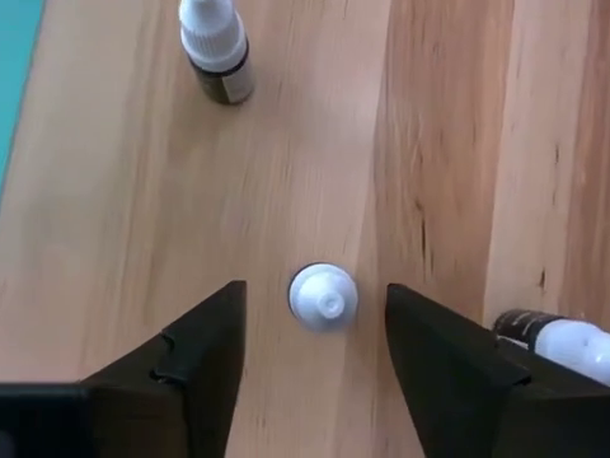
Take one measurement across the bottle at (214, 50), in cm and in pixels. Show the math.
Actual size ≈ 1.8 cm
Opposite edges: (188, 55), (247, 46)
Size in the image = √((247 − 188)² + (55 − 46)²) = 60 px
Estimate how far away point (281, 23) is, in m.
0.145
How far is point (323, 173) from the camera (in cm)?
14.0
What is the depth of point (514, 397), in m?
0.055
